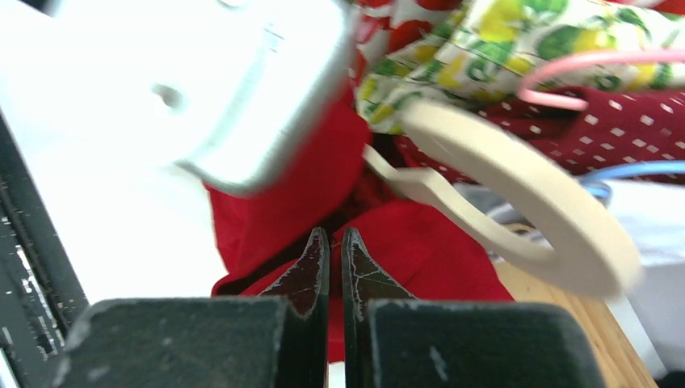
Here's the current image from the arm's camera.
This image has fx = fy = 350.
> Which of these is closer to the viewer: pixel x=652, y=191 or pixel x=88, y=191?
[A] pixel x=652, y=191 [B] pixel x=88, y=191
A
> Tell me how far into the scene pixel x=226, y=272 sits, measured from the camera.
[A] 65.0 cm [B] 152.5 cm [C] 99.5 cm [D] 42.4 cm
D
> Given pixel x=468, y=77 and pixel x=79, y=120, return the one closer to the camera.
[A] pixel x=468, y=77 [B] pixel x=79, y=120
A
